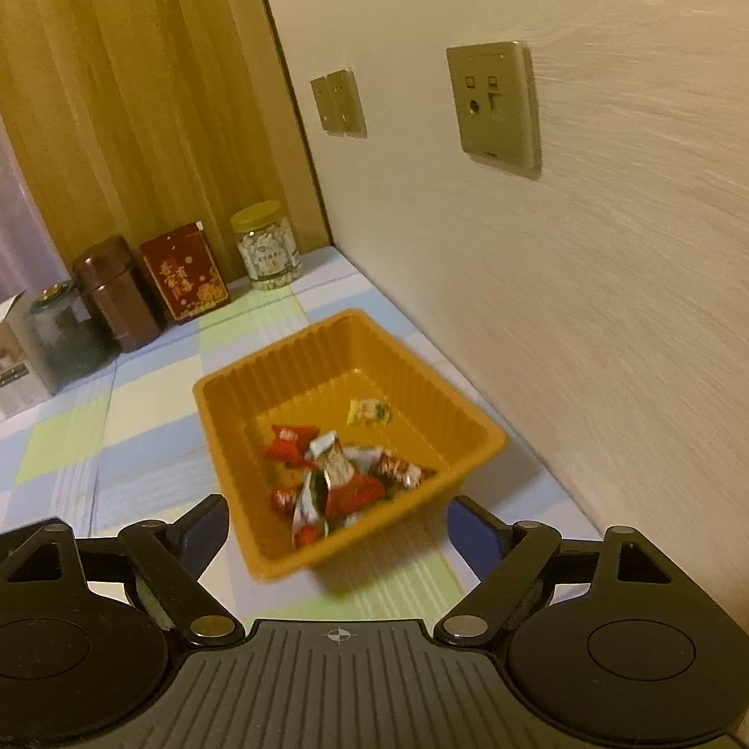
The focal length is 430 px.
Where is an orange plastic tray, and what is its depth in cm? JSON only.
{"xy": [305, 378], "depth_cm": 50.2}
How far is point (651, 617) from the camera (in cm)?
5.0
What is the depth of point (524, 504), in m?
0.33
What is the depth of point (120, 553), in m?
0.08
